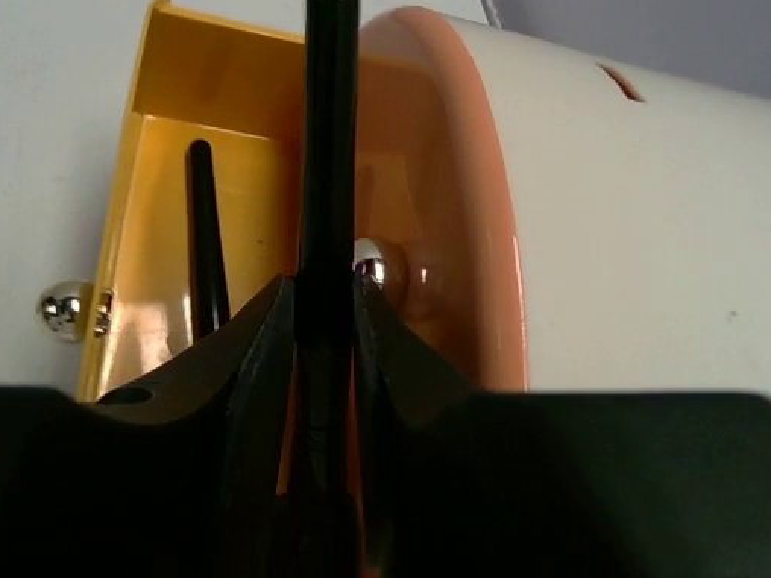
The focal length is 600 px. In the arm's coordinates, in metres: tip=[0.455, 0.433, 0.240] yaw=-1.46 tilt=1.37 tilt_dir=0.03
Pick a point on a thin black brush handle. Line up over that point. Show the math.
Thin black brush handle: pixel (322, 304)
Spot straight below the gripper: (322, 288)
Offset right in the image ≈ -0.004 m
Offset up in the image ≈ -0.010 m
Image right, in the arm's axes = (cos(yaw), sin(yaw)) = (cos(-1.46), sin(-1.46)) = (0.111, -0.994)
Image up, in the arm's axes = (-sin(yaw), cos(yaw)) = (0.994, 0.111)
Move = offset right * image right + offset up * image up = -0.004 * (0.111, -0.994) + (-0.010) * (0.994, 0.111) = (-0.010, 0.003) m
Goal = tip + move = (0.455, 0.433) + (-0.010, 0.003) = (0.445, 0.436) m
Distance to move = sqrt((-0.010)^2 + 0.003^2) = 0.010 m
Already lined up (within 0.02 m)? 0.010 < 0.02, so yes
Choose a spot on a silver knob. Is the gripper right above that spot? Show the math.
Silver knob: pixel (66, 301)
Spot straight below the gripper: (322, 288)
Offset right in the image ≈ -0.066 m
Offset up in the image ≈ 0.012 m (as if seen from straight overhead; perspective puts the point's pixel below the landing spot)
Image right, in the arm's axes = (cos(yaw), sin(yaw)) = (cos(-1.46), sin(-1.46)) = (0.111, -0.994)
Image up, in the arm's axes = (-sin(yaw), cos(yaw)) = (0.994, 0.111)
Move = offset right * image right + offset up * image up = -0.066 * (0.111, -0.994) + 0.012 * (0.994, 0.111) = (0.005, 0.067) m
Goal = tip + move = (0.455, 0.433) + (0.005, 0.067) = (0.460, 0.500) m
Distance to move = sqrt(0.005^2 + 0.067^2) = 0.067 m
Lined up (within 0.02 m)? 0.067 >= 0.02, so no
